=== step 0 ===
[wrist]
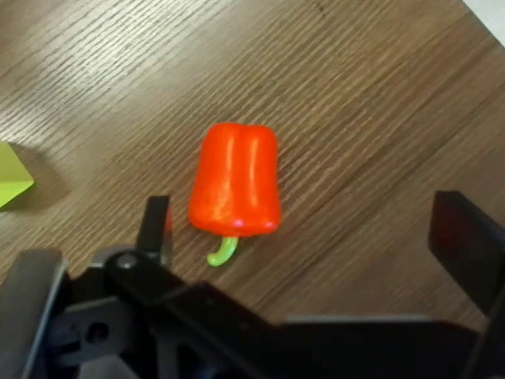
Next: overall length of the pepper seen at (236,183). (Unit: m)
approximately 0.067 meters

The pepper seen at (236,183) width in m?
approximately 0.046 meters

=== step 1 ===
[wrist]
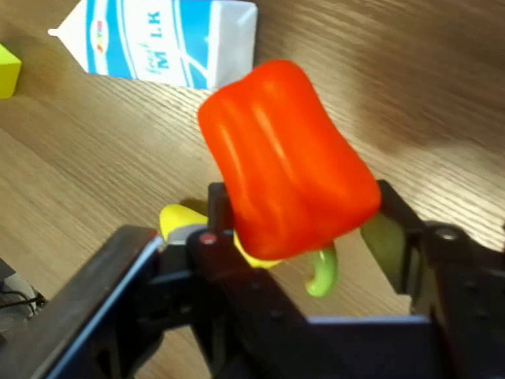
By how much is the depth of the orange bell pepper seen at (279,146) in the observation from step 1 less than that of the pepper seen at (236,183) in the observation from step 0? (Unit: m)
0.098 meters

